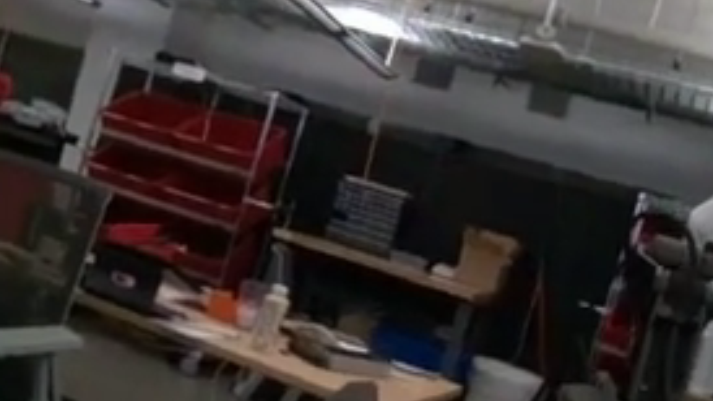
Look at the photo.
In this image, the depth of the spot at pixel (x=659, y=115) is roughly 17 ft.
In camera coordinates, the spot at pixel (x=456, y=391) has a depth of 9 ft.
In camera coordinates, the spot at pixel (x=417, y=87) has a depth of 17 ft.
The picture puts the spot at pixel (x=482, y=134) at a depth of 17 ft.
